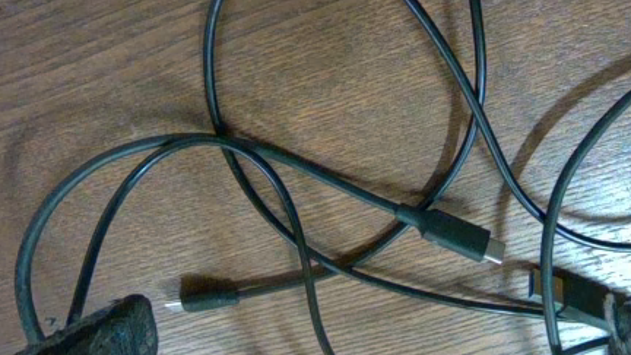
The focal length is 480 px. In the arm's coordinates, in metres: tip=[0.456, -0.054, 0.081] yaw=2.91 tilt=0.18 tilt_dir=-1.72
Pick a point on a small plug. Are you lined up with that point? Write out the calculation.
Small plug: pixel (447, 231)
Going straight down, the gripper lands at: (391, 186)
Offset right in the picture ~ 0.021 m
Offset up in the picture ~ -0.014 m
Picture right, in the arm's axes = (cos(yaw), sin(yaw)) = (cos(2.91), sin(2.91)) = (-0.973, 0.230)
Picture up, in the arm's axes = (-sin(yaw), cos(yaw)) = (-0.230, -0.973)
Move = offset right * picture right + offset up * picture up = 0.021 * (-0.973, 0.230) + (-0.014) * (-0.230, -0.973) = (-0.017, 0.018) m
New position = tip + move = (0.456, -0.054) + (-0.017, 0.018) = (0.439, -0.036) m
Length of the move = sqrt((-0.017)**2 + 0.018**2) = 0.025 m
Lined up (within 0.02 m)? 0.025 >= 0.02, so no
